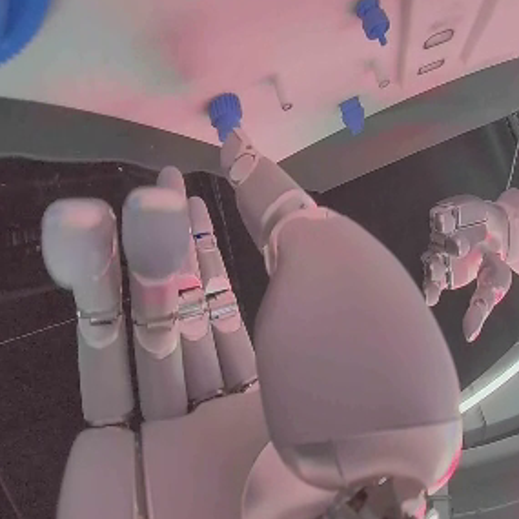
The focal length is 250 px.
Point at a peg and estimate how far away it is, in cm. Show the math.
Location: (224, 110)
Endpoints: (211, 123), (241, 109)
Size in pixels = sqrt((241 - 211)^2 + (123 - 109)^2) = 33 px
Real size: about 2.0 cm
Depth = focal length * real size / size in pixels = 250 * 2.0 / 33 = 15.2 cm
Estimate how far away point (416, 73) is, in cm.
16.5
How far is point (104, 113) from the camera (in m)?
0.11
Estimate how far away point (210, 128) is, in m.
0.18
